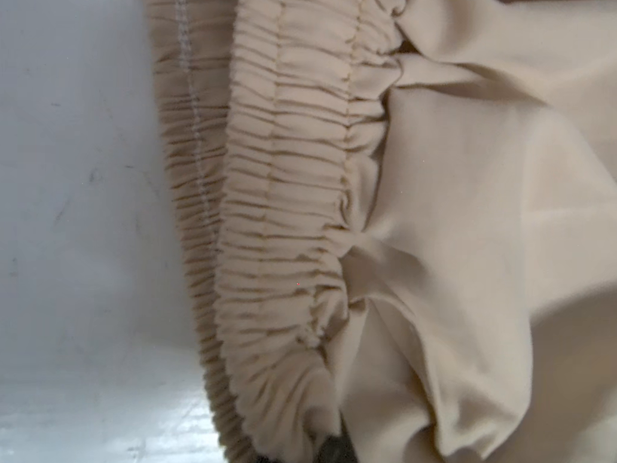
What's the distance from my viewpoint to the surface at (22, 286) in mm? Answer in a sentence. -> Its depth is about 106 mm.
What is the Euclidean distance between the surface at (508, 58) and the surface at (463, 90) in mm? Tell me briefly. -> Roughly 16 mm in a straight line.
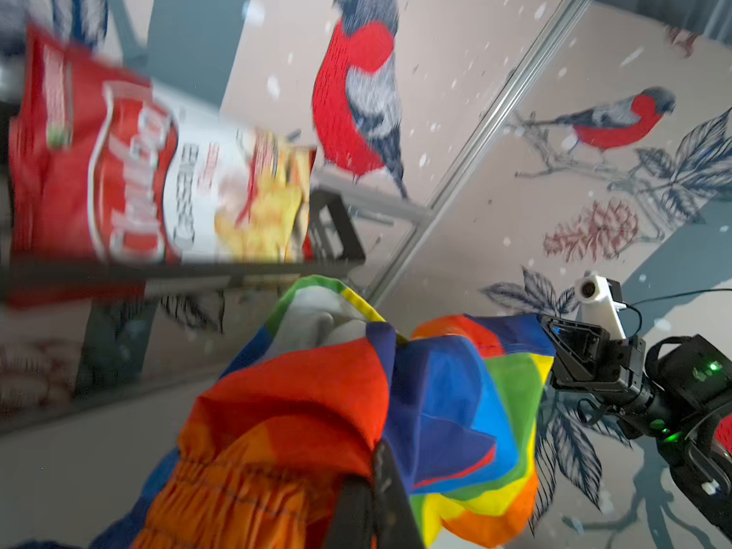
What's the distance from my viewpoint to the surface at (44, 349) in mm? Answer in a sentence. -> Its depth is about 430 mm.
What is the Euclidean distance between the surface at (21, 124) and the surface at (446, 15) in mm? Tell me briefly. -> Roughly 549 mm in a straight line.
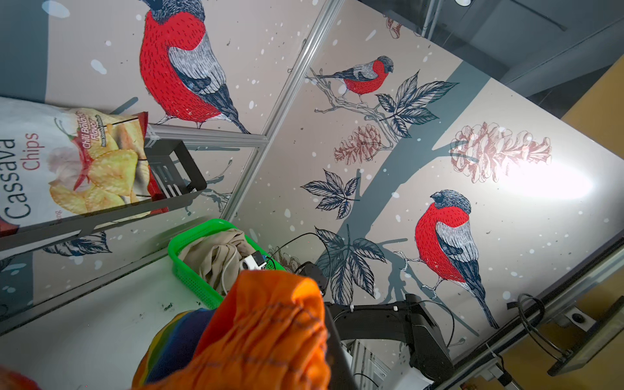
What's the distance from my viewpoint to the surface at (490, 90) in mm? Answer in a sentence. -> Its depth is about 599 mm.
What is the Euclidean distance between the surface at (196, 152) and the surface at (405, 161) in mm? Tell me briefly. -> Roughly 643 mm in a straight line.
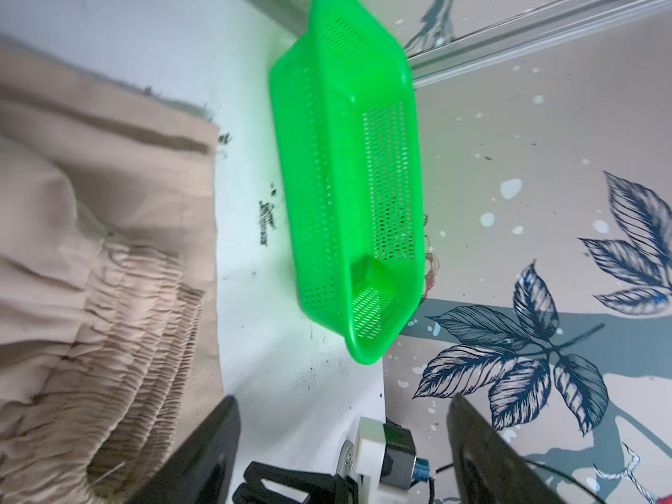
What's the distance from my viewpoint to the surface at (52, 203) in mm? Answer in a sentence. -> Its depth is about 137 mm.
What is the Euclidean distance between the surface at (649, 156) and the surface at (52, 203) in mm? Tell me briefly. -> Roughly 632 mm in a straight line.
